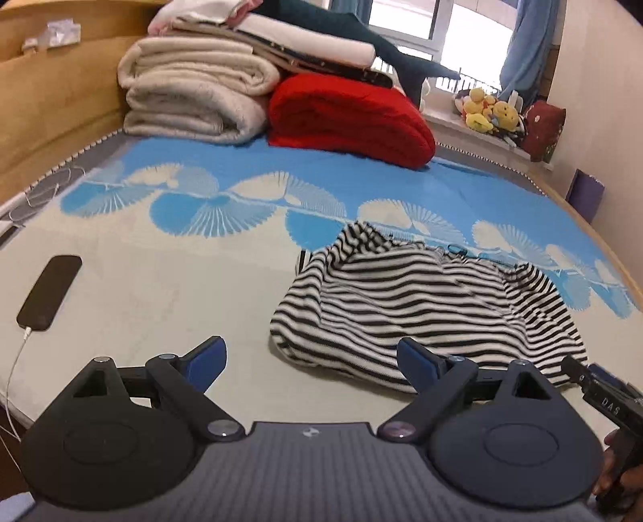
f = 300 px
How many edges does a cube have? Twelve edges
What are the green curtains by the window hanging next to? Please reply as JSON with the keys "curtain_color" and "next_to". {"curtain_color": "blue, not green", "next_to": "a bright window"}
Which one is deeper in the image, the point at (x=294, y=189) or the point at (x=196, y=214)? Of the point at (x=196, y=214) and the point at (x=294, y=189), the one with the larger depth is the point at (x=294, y=189).
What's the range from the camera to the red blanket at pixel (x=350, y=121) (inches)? Seen from the camera, the red blanket at pixel (x=350, y=121) lies at a depth of 34.4 in.
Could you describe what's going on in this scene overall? A gripper device reaches over a bed where a striped garment lies spread out. Folded blankets and other linens are piled toward the head of the bed, and a phone rests on the left side. Behind the bed, plush toys sit on a ledge by a bright window with blue curtains.
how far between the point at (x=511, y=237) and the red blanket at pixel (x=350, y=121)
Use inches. The vector from the point at (x=511, y=237) to the red blanket at pixel (x=350, y=121) has a length of 24.2 in.
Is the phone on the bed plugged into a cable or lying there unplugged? It is plugged into a white cable.
